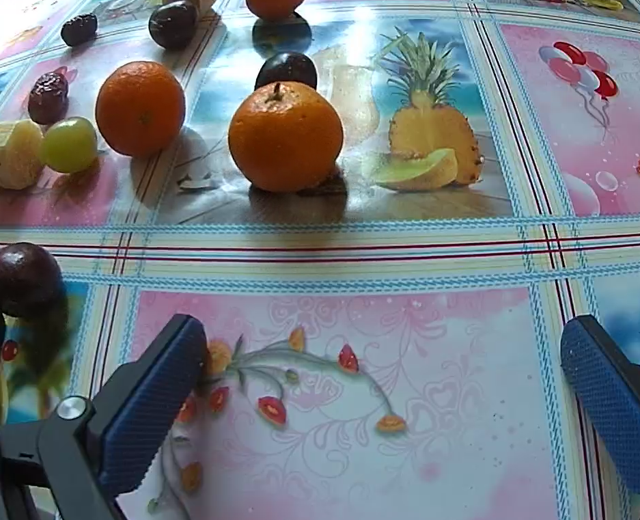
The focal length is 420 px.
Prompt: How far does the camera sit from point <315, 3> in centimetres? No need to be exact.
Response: That's 21 centimeters.

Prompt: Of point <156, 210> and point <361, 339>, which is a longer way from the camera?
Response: That's point <156, 210>.

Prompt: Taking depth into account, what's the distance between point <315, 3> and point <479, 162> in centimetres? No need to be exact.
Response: About 14 centimeters.

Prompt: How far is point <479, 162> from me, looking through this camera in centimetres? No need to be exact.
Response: Estimated at 14 centimeters.

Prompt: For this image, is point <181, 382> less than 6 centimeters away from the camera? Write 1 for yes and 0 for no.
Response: 0

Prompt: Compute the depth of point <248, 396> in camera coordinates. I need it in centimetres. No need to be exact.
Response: The depth is 11 centimeters.

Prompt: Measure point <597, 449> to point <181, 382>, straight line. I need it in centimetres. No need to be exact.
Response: It comes to 11 centimeters.

